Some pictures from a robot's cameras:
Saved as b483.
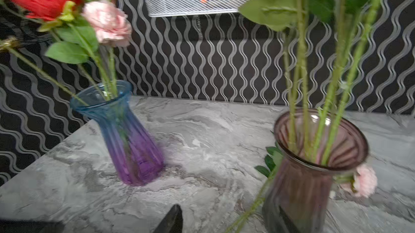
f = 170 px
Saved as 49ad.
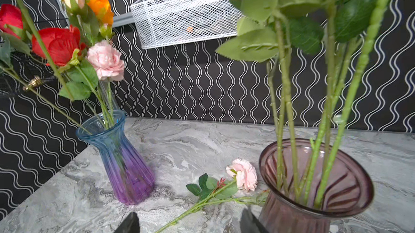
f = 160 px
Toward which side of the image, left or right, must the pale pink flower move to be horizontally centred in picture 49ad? Right.
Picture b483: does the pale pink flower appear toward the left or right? Left.
